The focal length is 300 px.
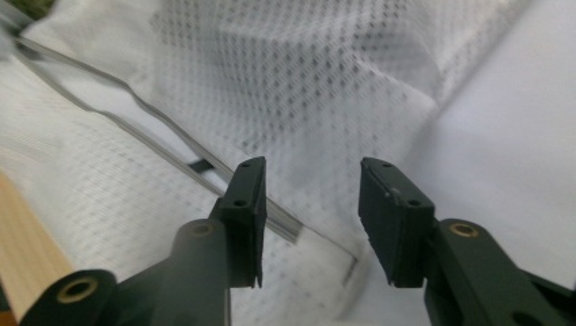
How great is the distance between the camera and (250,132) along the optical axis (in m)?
0.173

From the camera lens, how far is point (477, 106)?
0.172 meters

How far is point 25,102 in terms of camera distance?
0.247 m

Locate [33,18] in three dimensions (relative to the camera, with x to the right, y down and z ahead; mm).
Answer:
(-281, -160, 325)

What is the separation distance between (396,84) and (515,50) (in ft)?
0.391

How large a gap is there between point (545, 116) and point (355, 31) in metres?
0.118

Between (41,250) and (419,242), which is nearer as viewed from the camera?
(419,242)

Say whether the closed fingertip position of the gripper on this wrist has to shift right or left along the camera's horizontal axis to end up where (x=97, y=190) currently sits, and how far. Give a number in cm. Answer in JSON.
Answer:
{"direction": "left", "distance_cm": 12.4}

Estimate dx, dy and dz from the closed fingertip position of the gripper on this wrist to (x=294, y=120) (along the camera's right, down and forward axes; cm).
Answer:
(-0.5, -2.9, 4.2)

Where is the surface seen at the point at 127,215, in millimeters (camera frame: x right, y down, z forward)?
(-91, 30, 167)

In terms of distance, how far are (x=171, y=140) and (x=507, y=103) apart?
0.684ft

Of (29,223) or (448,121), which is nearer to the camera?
(448,121)

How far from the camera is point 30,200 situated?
0.198 m

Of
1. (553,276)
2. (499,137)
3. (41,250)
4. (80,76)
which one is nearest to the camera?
(553,276)

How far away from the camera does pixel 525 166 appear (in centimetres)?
14.7

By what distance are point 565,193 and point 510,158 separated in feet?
0.087

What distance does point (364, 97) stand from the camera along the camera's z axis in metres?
0.136

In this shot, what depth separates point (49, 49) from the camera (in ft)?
0.926

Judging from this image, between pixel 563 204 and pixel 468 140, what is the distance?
4.9 cm

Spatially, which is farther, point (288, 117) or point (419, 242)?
point (288, 117)

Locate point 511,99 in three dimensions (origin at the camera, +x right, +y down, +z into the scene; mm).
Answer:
(130, -36, 170)

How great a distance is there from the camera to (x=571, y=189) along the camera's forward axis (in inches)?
5.39

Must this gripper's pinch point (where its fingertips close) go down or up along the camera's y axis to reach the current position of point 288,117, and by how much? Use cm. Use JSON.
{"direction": "up", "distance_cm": 3.0}

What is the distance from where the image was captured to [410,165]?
0.522 feet

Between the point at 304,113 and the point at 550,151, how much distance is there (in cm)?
12.6

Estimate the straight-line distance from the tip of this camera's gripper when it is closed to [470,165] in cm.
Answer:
9.6

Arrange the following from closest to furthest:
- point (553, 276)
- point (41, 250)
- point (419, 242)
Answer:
1. point (419, 242)
2. point (553, 276)
3. point (41, 250)
